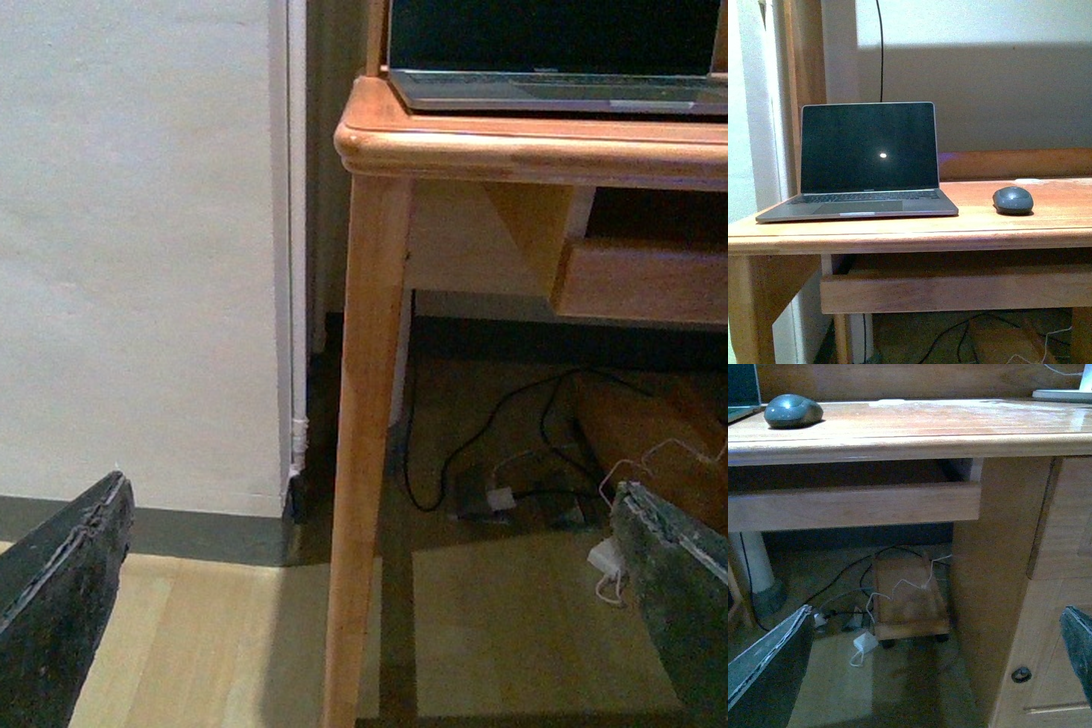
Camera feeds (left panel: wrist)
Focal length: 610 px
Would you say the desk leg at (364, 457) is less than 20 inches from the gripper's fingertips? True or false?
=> True
